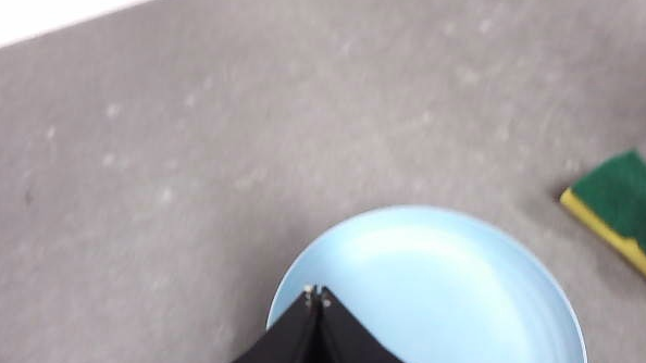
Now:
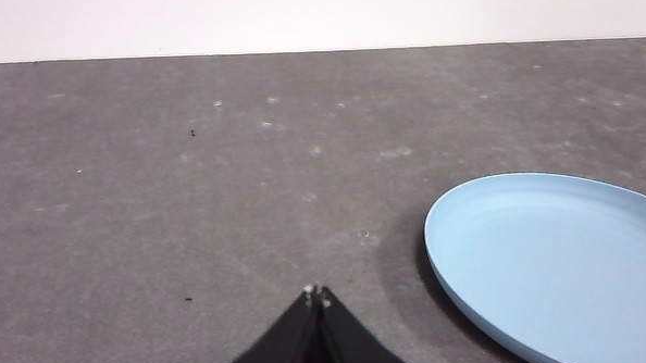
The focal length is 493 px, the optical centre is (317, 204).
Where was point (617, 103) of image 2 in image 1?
[484, 26]
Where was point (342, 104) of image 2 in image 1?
[190, 101]
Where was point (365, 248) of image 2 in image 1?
[220, 348]
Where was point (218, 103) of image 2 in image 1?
[51, 134]
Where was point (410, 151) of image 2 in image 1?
[265, 172]
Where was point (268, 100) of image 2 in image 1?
[107, 113]
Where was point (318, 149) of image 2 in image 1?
[168, 193]
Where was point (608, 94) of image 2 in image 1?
[477, 10]
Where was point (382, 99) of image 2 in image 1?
[235, 80]
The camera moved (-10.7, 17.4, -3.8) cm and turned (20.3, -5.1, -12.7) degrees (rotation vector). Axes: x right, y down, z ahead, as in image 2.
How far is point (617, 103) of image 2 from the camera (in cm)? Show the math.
Match in image 1: (484, 26)
Lens distortion: small
With the camera's turn undone = (484, 26) rotated by (-20.3, 5.1, 12.7) degrees = (541, 248)
Parallax in y = 248 − 103 = 145 px
Pixels from centre = 248 − 204 = 44 px
Depth = (focal length × move down − pixels from centre × move ahead) / parallax = (493 × 17.4 − 44 × (-3.8)) / 145 = (8578.2 − (-167.2)) / 145 = 8745.4 / 145 = 60.3 cm
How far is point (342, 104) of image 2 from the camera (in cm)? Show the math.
Match in image 1: (190, 101)
Lens distortion: small
With the camera's turn undone = (190, 101) rotated by (-20.3, 5.1, 12.7) degrees = (243, 257)
Parallax in y = 257 − 104 = 153 px
Pixels from centre = 257 − 204 = 53 px
Depth = (focal length × move down − pixels from centre × move ahead) / parallax = (493 × 17.4 − 53 × (-3.8)) / 153 = (8578.2 − (-201.4)) / 153 = 8779.6 / 153 = 57.4 cm
